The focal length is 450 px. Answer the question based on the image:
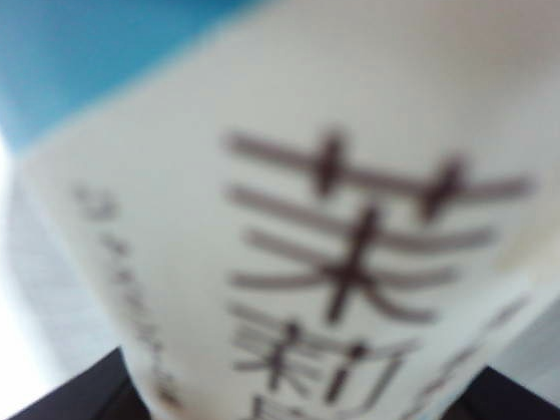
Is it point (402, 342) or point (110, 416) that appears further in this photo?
point (110, 416)

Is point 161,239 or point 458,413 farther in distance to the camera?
point 458,413

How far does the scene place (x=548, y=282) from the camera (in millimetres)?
81

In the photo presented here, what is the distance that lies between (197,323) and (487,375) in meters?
0.059

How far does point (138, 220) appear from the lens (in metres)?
0.046

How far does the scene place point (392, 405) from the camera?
0.049 metres

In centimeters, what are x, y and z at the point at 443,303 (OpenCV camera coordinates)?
(1.8, 1.0, 5.0)

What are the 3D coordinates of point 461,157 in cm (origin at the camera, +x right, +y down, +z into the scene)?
(1.7, -0.5, 4.2)

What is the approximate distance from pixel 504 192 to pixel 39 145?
4.9 cm

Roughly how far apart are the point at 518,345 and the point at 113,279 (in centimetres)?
22.3

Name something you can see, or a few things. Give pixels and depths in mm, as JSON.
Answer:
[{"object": "pale label", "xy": [361, 213], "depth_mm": 42}]

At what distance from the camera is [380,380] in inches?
1.85

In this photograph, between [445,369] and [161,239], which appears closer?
[161,239]

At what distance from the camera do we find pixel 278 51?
4.0 centimetres

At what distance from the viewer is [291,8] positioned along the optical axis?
0.040 metres

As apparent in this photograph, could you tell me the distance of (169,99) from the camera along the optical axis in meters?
0.042

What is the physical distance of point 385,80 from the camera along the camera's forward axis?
40mm

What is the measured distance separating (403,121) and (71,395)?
0.074 meters
